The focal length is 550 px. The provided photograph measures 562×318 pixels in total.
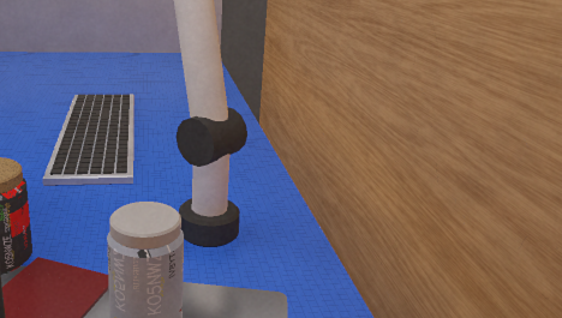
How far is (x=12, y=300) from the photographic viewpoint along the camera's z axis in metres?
0.509

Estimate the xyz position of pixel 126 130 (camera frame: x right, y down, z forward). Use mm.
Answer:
(-276, -51, 941)

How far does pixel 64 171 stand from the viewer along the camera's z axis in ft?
2.503

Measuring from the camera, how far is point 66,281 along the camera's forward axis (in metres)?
0.547

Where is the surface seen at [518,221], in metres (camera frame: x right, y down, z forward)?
(0.236, 0.062, 0.603)

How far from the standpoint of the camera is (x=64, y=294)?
52.7cm

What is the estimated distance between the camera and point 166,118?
3.512ft

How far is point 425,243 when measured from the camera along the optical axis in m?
0.785

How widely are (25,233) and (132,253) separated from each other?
0.185 metres

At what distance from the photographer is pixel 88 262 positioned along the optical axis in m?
0.591

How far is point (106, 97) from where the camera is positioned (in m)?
1.112

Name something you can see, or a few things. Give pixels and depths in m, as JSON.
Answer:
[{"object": "jar", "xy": [145, 269], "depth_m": 0.454}]
